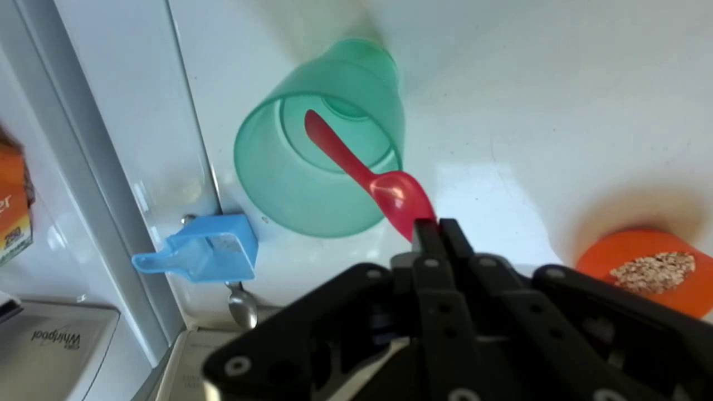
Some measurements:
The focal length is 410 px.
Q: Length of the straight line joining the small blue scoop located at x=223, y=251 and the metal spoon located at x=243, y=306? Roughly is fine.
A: That's roughly 8 cm.
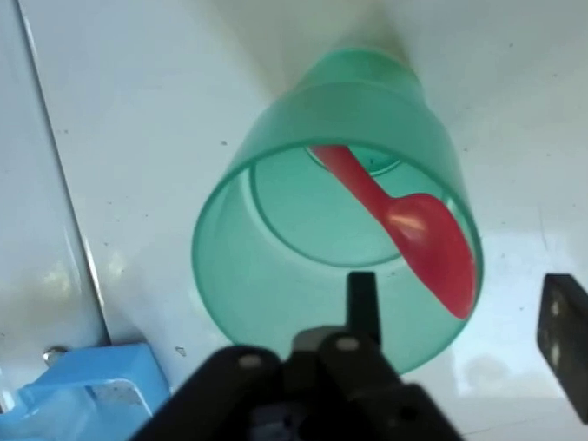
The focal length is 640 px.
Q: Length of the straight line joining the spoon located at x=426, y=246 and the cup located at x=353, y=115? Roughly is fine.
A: That's roughly 5 cm.
